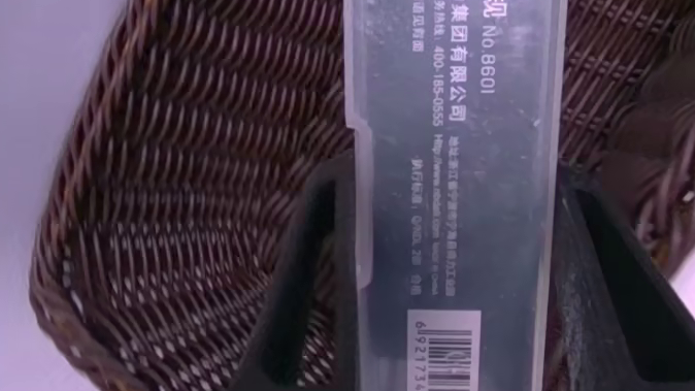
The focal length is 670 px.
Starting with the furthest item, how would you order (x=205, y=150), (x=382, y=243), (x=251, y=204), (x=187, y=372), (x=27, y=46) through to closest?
(x=251, y=204)
(x=205, y=150)
(x=187, y=372)
(x=27, y=46)
(x=382, y=243)

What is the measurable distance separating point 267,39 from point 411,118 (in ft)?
0.487

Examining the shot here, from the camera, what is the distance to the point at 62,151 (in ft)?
0.838

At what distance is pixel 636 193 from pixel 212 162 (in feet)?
0.589

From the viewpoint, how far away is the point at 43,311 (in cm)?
26.3

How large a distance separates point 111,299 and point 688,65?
0.229 meters

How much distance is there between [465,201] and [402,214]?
1.4 cm

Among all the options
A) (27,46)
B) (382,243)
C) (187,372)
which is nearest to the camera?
(382,243)

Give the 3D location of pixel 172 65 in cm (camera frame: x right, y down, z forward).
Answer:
(-6.5, -4.8, 25.5)

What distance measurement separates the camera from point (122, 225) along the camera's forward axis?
0.277m

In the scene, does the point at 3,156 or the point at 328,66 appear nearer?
the point at 3,156

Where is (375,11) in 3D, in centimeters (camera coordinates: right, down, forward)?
(0.6, -3.8, 13.9)

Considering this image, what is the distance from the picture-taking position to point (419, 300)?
150 millimetres

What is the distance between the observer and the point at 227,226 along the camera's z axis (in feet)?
1.045

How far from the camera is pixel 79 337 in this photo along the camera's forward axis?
0.257 metres

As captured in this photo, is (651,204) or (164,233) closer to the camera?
(651,204)

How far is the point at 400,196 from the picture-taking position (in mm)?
147

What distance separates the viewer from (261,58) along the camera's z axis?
27.9cm

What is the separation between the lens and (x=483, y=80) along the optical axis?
139mm

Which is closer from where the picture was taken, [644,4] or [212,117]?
[644,4]

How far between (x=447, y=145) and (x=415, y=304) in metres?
0.037

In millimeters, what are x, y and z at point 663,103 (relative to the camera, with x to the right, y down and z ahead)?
(100, -29, 203)
